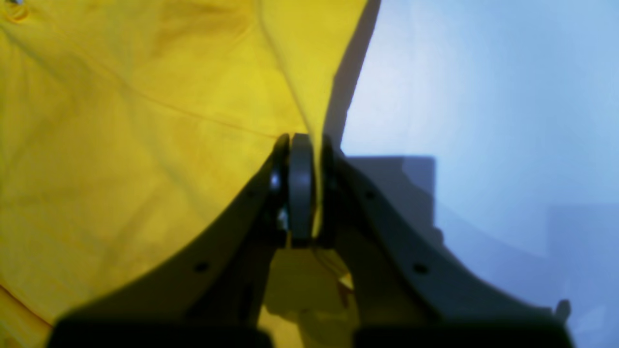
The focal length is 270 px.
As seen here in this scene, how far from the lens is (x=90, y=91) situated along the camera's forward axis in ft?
0.490

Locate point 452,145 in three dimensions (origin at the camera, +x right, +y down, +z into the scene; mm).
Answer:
(63, -13, 116)

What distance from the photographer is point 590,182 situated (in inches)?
4.13

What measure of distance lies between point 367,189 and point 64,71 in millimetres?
184

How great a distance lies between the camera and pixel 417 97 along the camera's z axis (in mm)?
117

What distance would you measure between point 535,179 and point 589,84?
0.040 meters

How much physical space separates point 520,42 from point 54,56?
0.234 meters

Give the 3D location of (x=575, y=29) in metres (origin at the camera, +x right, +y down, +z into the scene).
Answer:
(0.100, -0.055, 0.098)

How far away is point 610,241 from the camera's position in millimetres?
107

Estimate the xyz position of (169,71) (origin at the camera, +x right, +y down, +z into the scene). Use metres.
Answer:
(-0.072, -0.052, 0.135)

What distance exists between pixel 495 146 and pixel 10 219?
0.912 ft

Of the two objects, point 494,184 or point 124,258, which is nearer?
point 494,184

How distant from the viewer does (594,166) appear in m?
0.104

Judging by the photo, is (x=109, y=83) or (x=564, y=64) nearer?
(x=564, y=64)

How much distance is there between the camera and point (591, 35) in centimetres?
9.7

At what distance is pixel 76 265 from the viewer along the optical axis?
6.56 inches

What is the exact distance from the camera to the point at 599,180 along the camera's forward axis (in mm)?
104

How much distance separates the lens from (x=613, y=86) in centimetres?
9.8

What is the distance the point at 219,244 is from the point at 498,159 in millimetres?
115

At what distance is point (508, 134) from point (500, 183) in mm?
21

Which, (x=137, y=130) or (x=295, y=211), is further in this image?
(x=137, y=130)
